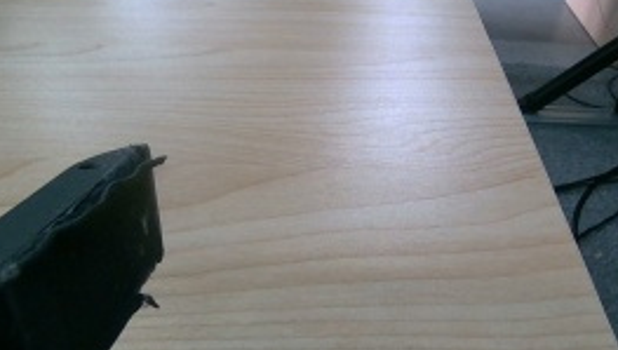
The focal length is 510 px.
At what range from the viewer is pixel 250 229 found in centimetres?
17.7

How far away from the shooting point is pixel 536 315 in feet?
0.48

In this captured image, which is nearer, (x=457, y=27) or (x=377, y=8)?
(x=457, y=27)

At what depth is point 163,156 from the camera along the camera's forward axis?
0.687 feet

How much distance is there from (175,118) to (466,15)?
0.635 feet

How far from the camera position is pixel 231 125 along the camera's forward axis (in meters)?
0.22

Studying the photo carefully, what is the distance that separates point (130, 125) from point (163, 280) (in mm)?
89

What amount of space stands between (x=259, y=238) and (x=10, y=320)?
11.5cm

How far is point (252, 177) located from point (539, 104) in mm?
1266

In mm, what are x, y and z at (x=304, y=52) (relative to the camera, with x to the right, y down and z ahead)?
(-2, -66, 273)

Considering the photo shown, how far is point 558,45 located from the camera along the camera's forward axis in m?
1.61

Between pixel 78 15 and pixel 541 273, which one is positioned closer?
pixel 541 273

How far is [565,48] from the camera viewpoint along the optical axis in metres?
1.58

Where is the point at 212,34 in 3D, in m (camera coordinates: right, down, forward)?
(-0.054, -0.081, 0.294)

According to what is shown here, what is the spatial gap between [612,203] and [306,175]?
1.05 metres

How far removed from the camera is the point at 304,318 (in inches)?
5.91

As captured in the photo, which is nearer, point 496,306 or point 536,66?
point 496,306

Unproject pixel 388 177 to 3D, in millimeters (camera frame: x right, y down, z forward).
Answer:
(31, 1, 195)

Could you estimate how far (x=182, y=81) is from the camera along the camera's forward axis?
254 millimetres

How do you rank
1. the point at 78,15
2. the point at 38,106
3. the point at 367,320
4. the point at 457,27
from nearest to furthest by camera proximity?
the point at 367,320
the point at 38,106
the point at 457,27
the point at 78,15

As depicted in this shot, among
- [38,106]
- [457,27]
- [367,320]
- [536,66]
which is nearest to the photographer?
[367,320]

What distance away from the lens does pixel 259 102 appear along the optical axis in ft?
0.78

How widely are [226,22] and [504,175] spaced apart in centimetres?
19.2
